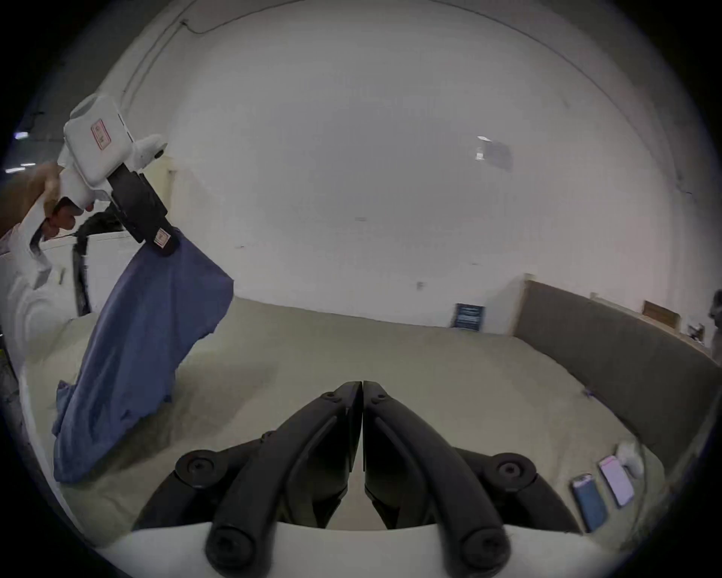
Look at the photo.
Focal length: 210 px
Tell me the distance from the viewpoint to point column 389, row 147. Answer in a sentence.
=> In this image, the depth of point column 389, row 147 is roughly 0.898 metres.
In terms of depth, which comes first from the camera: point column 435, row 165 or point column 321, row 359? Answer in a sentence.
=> Of point column 435, row 165 and point column 321, row 359, the shallower in depth is point column 321, row 359.
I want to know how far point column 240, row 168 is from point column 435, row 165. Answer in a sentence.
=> Measured in 3D, the distance from point column 240, row 168 to point column 435, row 165 is 1.043 metres.
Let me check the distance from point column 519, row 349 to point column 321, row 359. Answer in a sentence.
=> Point column 519, row 349 and point column 321, row 359 are 0.834 metres apart.
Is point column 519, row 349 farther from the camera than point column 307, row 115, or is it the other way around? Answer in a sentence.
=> In terms of distance to the camera, between point column 519, row 349 and point column 307, row 115 the larger belongs to point column 307, row 115.
